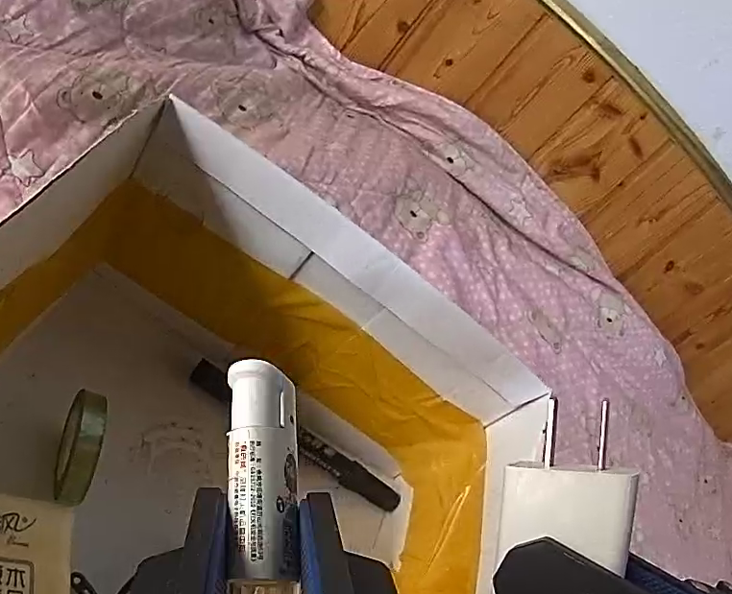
Looking at point (62, 532) and point (399, 35), the camera sits closer to point (62, 532).
Looking at point (506, 228) and point (481, 336), the camera sits closer to point (481, 336).
Looking at point (150, 317) and point (435, 65), the camera sits closer to point (150, 317).
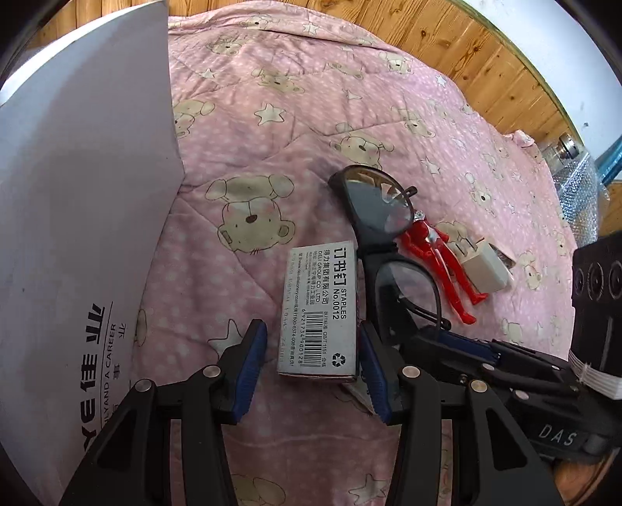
Looking at point (143, 95) and point (446, 349), the camera sits closer to point (143, 95).
Looking at point (347, 310) and point (469, 288), the camera sits closer to point (347, 310).
Looking at point (337, 409) and point (381, 144), the camera sits closer to point (337, 409).
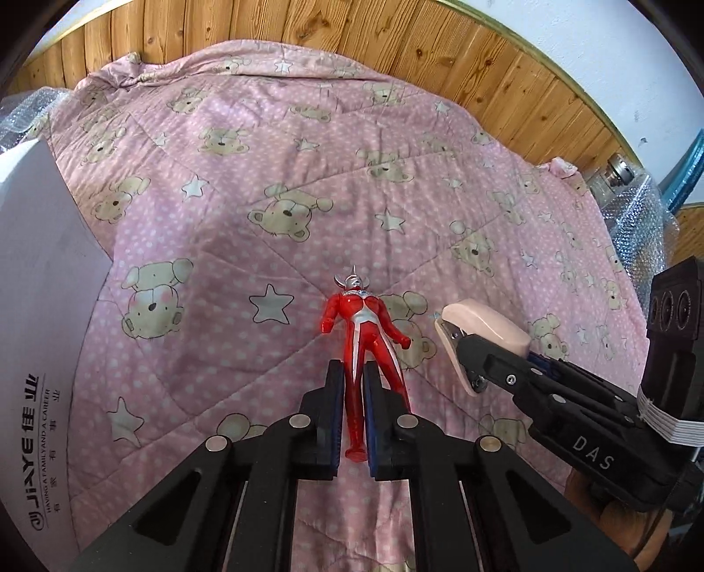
Looking at point (329, 199) and point (346, 295), the camera sits closer to point (346, 295).
Looking at point (402, 203) and point (317, 234), the camera sits closer to point (317, 234).
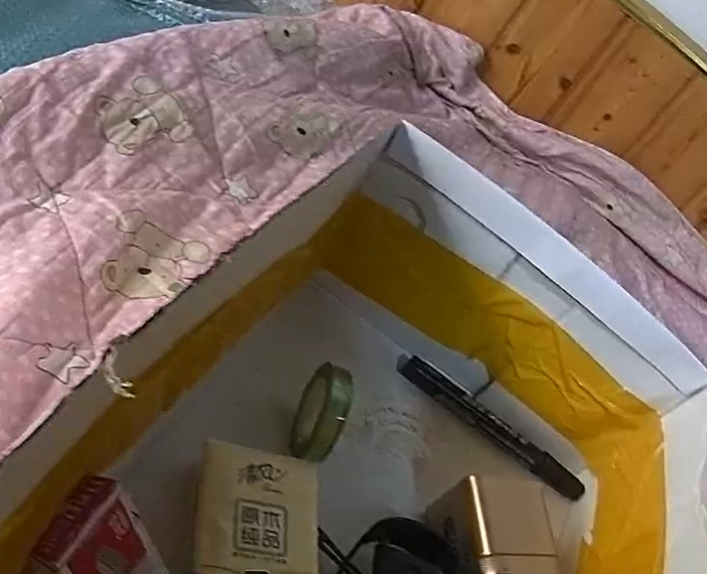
Looking at point (692, 45) and point (52, 333), the camera sits closer to point (52, 333).
Looking at point (432, 488) and point (404, 562), the camera sits closer to point (404, 562).
